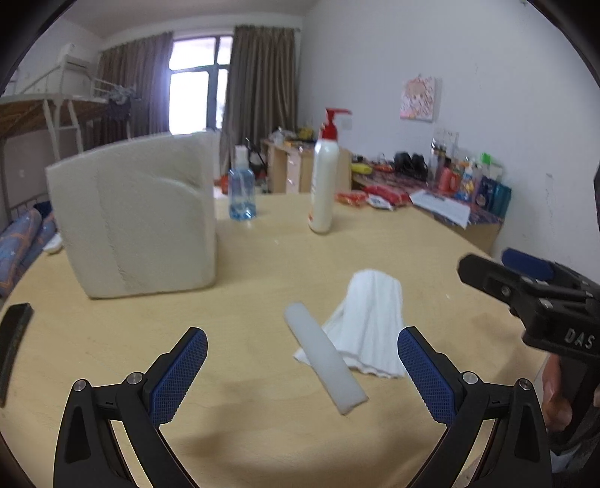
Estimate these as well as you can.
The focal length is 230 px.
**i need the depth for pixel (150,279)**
0.202 m

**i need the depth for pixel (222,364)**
0.159 m

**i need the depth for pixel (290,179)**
1.854 m

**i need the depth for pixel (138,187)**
0.152 m

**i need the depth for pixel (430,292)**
0.254 m

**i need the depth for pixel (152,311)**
0.193 m

